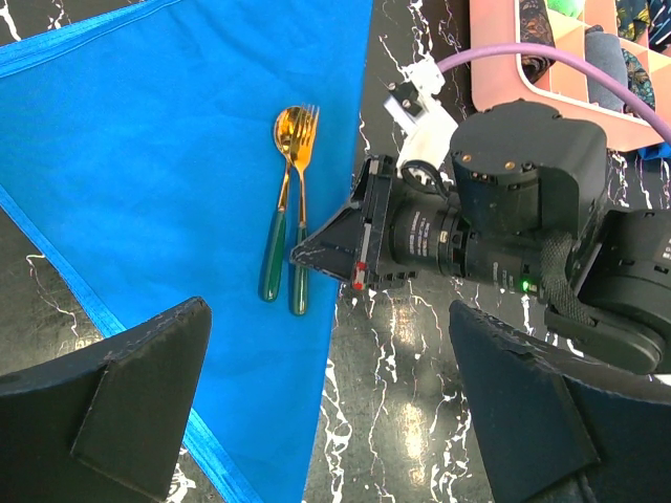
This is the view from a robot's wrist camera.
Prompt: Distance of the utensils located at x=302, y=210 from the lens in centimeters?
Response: Maybe 38.8cm.

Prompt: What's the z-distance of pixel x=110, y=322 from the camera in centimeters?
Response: 31.7cm, roughly.

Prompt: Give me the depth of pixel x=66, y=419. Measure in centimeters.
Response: About 6.7cm.

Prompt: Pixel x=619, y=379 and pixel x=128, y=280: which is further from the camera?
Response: Pixel x=128, y=280 sits farther back.

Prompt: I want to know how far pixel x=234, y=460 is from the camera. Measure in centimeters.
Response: Around 34.1cm.

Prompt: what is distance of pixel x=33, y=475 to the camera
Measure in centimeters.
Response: I'd estimate 6.3cm.

